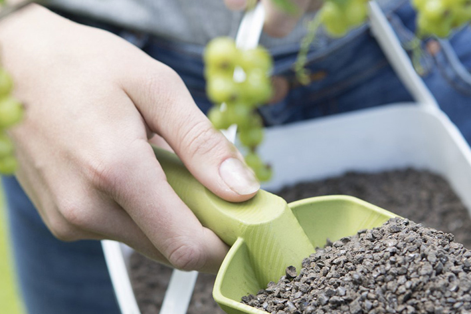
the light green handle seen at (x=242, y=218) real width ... 2.9 cm
